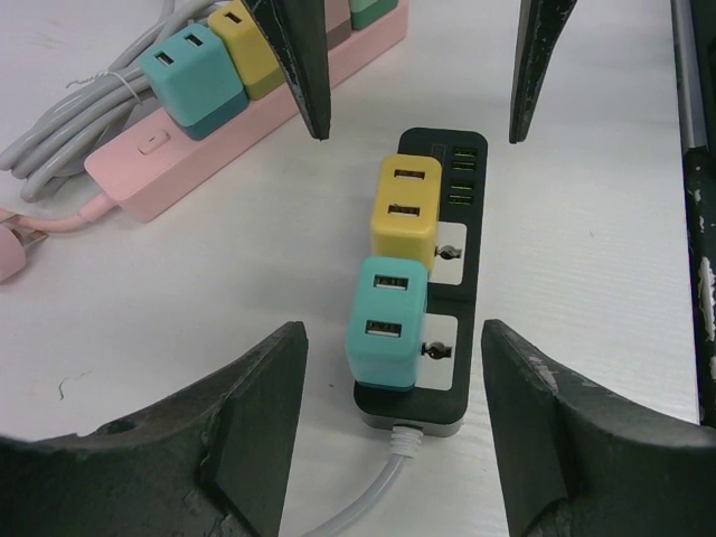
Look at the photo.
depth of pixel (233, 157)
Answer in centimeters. Roughly 31 cm.
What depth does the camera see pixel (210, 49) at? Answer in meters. The depth is 0.25 m.
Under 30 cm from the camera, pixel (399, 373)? Yep
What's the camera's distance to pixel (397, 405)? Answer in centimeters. 20 cm or so.
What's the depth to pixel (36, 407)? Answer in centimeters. 25 cm or so.
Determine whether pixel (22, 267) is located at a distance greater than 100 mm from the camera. Yep
